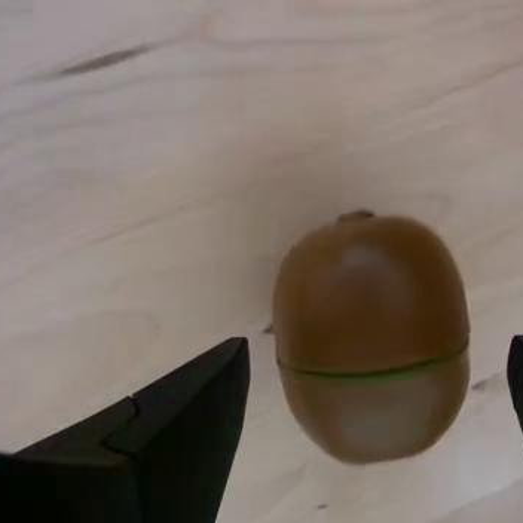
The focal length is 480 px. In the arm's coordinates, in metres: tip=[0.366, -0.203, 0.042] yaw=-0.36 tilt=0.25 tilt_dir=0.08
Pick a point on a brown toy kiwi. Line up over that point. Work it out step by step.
Brown toy kiwi: at (370, 349)
Where the gripper would land: (367, 356)
Error right in the picture ≈ 0.002 m
Error up in the picture ≈ 0.002 m
Picture right, in the arm's axes = (cos(yaw), sin(yaw)) = (cos(-0.36), sin(-0.36)) = (0.936, -0.352)
Picture up, in the arm's axes = (-sin(yaw), cos(yaw)) = (0.352, 0.936)
Move = error right × picture right + error up × picture up = 0.002 × (0.936, -0.352) + 0.002 × (0.352, 0.936) = (0.003, 0.001) m
Target = tip + move = (0.366, -0.203) + (0.003, 0.001) = (0.369, -0.202) m
Distance to move = √(0.003² + 0.001²) = 0.003 m
Lined up before the move (within 0.02 m)? 0.003 < 0.02, so yes
